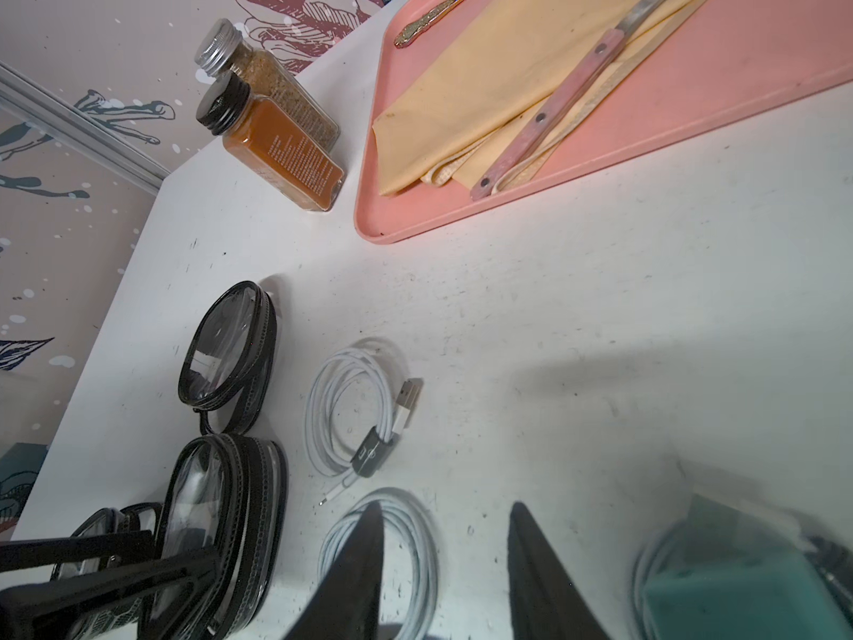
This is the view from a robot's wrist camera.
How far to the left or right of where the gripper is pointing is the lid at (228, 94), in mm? left 151
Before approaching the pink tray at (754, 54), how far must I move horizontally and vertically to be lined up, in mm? right 145, up 116
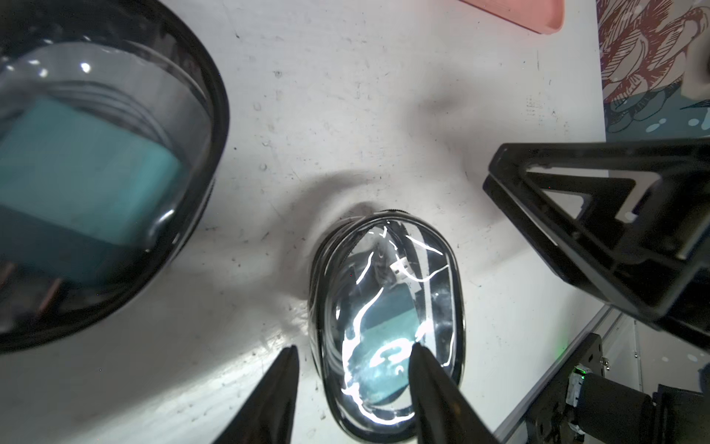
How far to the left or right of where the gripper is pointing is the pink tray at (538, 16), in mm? right 211
